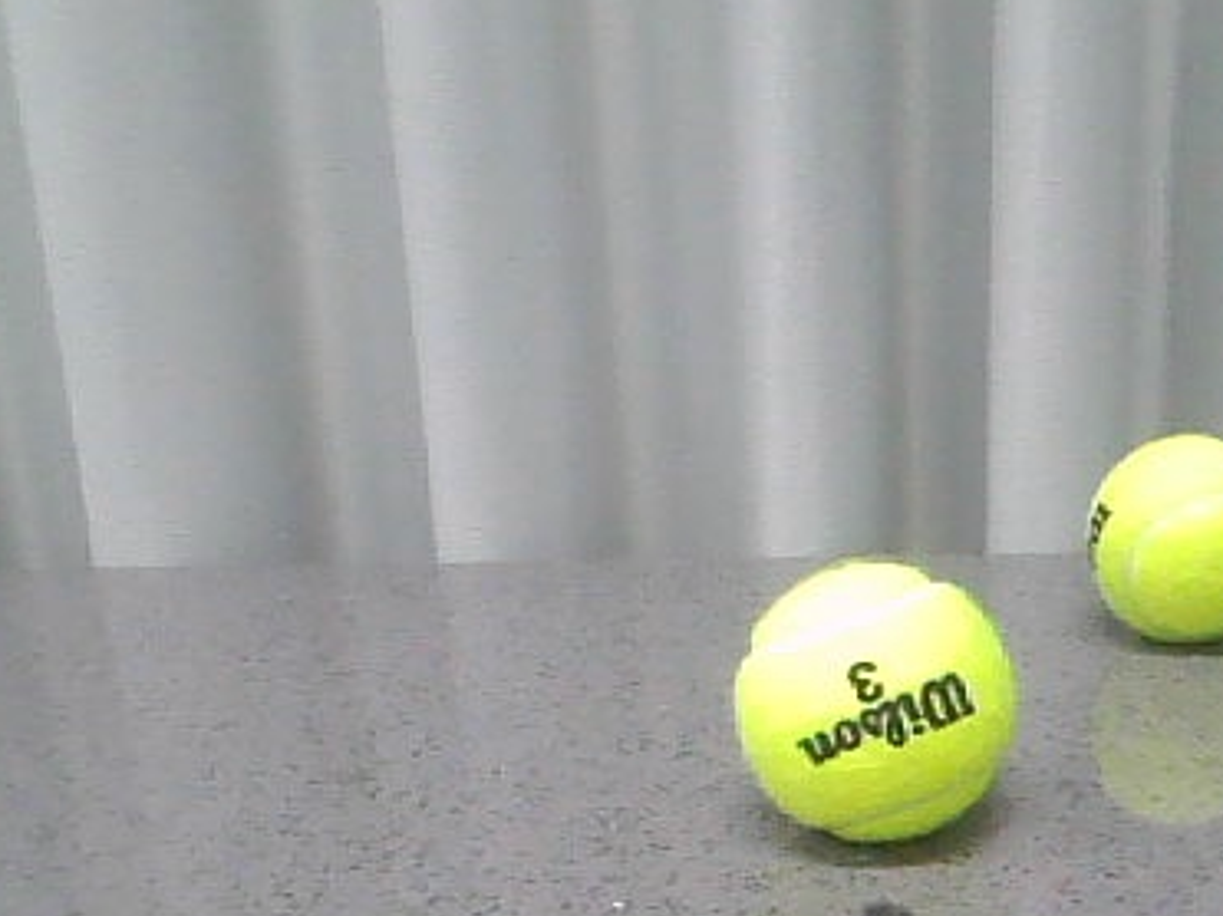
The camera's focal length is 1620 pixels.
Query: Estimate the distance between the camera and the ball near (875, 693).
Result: about 35.8 centimetres
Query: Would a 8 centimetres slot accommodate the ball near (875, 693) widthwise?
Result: yes
